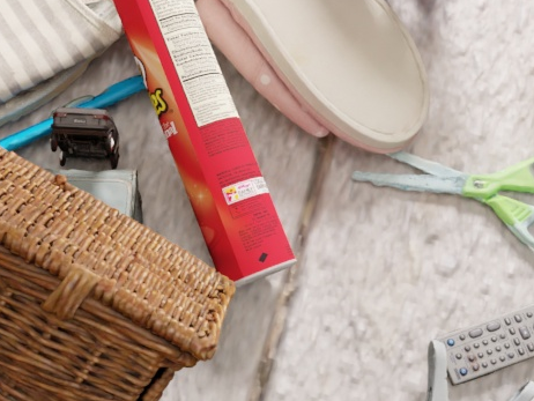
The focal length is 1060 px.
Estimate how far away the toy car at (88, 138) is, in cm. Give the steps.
Endpoints: (50, 138), (118, 138)
Actual size ≈ 4.5 cm
Size in the image = 118 − 50 = 68 px
Depth = focal length × actual size / size in the image = 1060 × 4.5 / 68 = 70.1 cm
